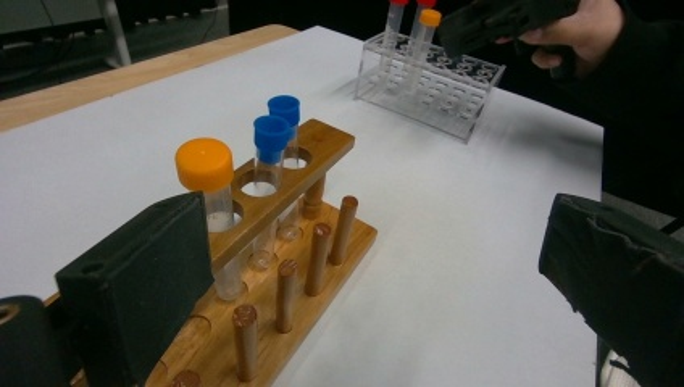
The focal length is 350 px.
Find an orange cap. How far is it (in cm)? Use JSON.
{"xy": [205, 171], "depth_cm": 12.9}
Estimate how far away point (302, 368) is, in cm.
20.0
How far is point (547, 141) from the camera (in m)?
0.442
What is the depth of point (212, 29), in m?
2.199
